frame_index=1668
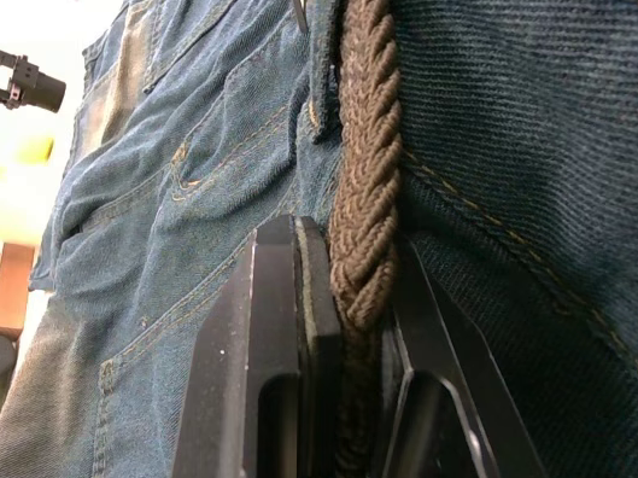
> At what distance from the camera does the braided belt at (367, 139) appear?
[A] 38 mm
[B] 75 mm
B
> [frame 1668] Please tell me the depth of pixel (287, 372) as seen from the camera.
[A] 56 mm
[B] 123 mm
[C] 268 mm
A
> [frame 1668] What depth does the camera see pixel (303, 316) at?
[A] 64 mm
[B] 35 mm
A
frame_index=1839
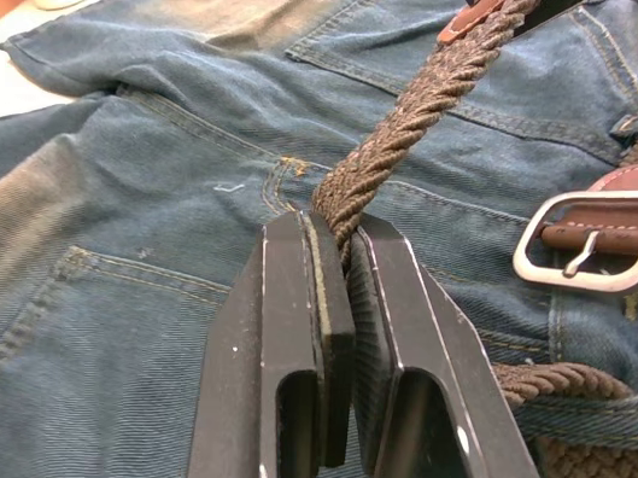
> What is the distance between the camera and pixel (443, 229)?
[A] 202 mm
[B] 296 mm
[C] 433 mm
A
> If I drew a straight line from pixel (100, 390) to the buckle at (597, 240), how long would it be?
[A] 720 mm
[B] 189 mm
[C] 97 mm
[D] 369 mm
B
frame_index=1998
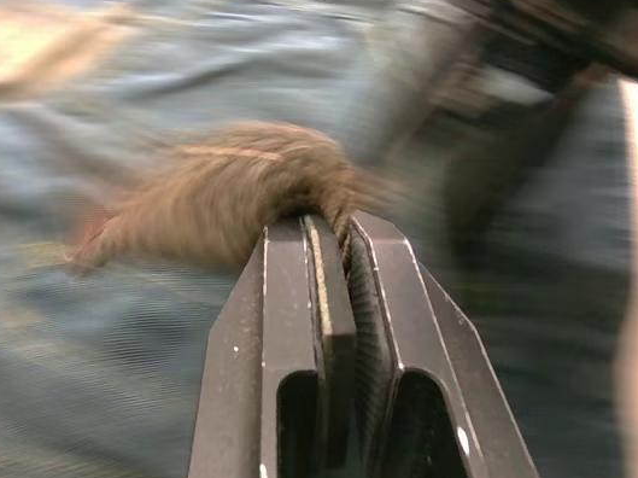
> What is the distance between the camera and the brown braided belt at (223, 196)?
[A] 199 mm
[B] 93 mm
B
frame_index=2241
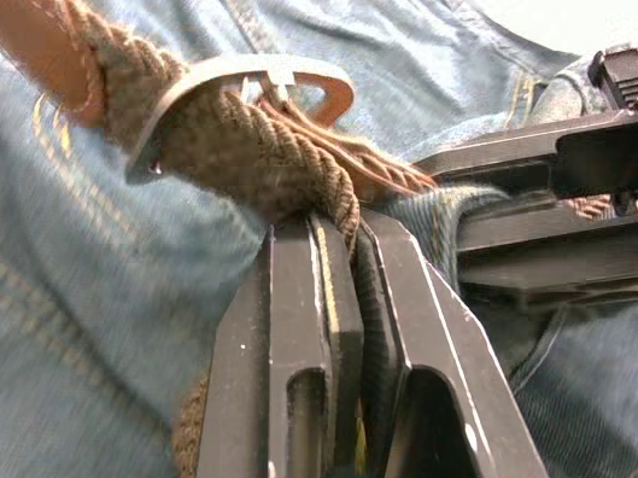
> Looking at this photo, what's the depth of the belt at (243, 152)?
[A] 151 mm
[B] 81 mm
B
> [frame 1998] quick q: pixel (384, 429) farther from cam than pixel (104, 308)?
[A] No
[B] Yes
A
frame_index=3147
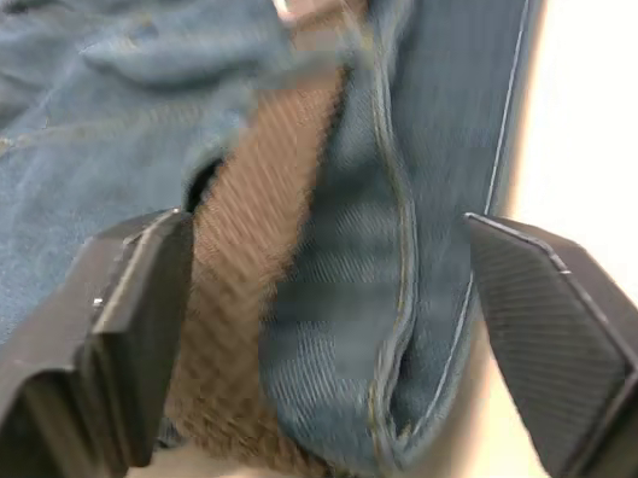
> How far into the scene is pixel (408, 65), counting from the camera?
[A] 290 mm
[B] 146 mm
B
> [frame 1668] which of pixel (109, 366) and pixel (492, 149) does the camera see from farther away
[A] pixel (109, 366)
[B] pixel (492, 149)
A
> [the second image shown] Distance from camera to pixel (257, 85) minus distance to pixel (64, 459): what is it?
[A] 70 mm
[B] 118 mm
B
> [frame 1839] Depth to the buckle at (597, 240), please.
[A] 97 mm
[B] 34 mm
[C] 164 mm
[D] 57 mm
C
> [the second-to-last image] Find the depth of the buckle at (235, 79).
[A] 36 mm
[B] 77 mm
B
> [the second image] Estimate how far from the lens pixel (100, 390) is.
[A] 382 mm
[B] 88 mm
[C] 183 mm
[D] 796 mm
C
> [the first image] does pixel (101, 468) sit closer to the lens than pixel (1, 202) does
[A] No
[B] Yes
B
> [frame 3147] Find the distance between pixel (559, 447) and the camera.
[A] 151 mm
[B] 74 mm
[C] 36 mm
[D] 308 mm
B
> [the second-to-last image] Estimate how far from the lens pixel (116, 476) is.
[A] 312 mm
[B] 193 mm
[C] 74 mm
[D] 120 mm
D
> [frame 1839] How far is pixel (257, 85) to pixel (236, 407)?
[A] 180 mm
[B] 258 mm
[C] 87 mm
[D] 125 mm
B
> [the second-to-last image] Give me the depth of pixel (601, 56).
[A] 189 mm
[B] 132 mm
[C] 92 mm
B
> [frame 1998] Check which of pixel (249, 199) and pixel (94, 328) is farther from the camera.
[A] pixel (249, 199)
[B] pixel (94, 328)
B
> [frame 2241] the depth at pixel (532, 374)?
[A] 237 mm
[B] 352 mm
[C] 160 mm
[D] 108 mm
C
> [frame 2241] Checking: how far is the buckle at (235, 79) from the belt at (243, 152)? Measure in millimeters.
12 mm
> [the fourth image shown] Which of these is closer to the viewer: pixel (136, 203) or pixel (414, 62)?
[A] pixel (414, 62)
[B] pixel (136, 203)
B
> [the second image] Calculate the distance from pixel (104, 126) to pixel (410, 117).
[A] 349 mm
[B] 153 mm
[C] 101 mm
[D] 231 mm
D
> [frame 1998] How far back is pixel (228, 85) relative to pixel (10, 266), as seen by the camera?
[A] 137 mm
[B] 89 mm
B
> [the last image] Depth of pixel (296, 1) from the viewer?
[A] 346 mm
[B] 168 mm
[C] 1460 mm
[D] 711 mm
B
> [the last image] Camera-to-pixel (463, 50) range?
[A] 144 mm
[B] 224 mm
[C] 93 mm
A
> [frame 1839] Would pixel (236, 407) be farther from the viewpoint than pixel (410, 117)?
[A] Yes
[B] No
B
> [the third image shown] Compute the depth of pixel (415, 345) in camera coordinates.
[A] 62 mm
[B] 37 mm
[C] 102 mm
A
